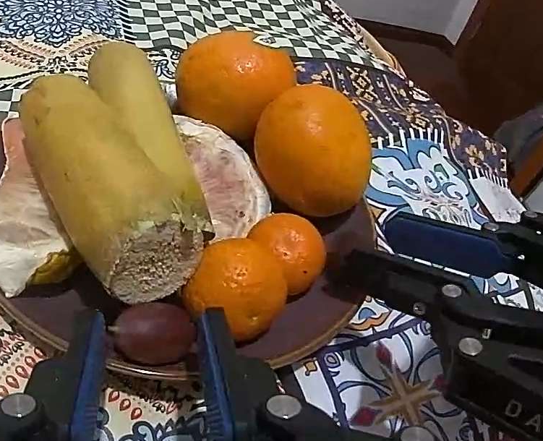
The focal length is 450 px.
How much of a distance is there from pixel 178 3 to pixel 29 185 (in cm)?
29.2

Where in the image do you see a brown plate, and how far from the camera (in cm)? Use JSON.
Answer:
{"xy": [307, 322], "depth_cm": 17.0}

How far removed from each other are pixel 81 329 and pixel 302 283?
97 mm

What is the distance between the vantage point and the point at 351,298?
0.592 ft

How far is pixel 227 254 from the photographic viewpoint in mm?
146

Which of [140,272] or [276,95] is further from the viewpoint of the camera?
[276,95]

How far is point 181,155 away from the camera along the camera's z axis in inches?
7.14

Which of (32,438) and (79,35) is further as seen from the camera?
(79,35)

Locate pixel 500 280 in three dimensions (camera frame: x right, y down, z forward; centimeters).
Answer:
(16.1, 4.1, 27.6)

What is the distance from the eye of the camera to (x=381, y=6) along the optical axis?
1.827 m

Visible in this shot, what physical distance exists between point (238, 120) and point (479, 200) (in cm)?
21.1

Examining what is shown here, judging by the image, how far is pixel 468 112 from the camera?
1.838 meters

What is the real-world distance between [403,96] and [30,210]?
0.365 m

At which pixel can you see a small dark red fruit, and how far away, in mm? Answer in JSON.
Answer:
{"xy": [155, 340], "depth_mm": 130}

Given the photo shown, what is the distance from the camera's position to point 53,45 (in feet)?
0.896

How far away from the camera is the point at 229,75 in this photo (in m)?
0.213

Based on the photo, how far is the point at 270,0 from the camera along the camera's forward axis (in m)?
0.449

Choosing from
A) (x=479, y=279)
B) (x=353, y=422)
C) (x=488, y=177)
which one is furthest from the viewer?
(x=488, y=177)

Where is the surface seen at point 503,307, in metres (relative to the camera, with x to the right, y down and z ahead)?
(0.075, 0.027, 0.125)
